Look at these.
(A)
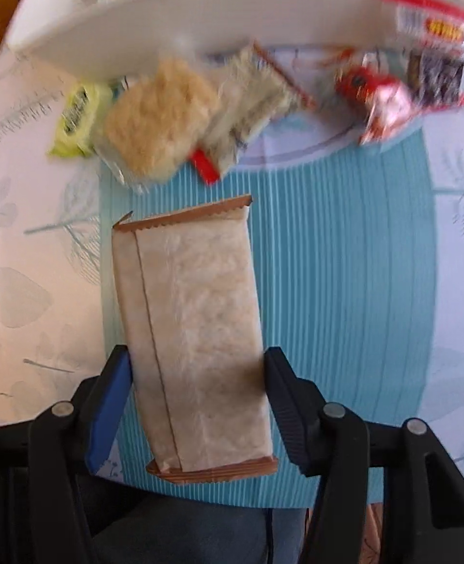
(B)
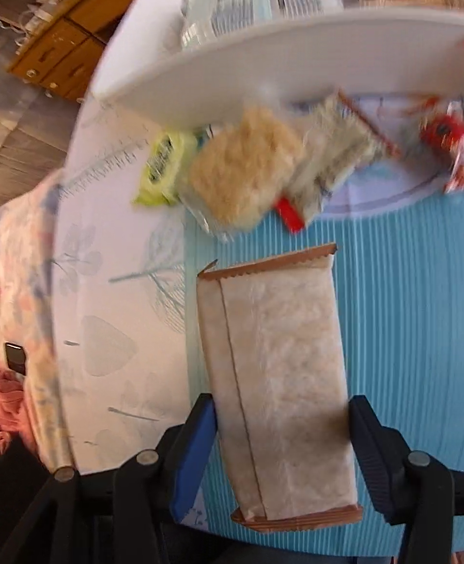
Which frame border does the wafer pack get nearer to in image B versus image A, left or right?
right
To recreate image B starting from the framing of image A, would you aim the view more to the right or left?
left
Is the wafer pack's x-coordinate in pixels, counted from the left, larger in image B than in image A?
yes
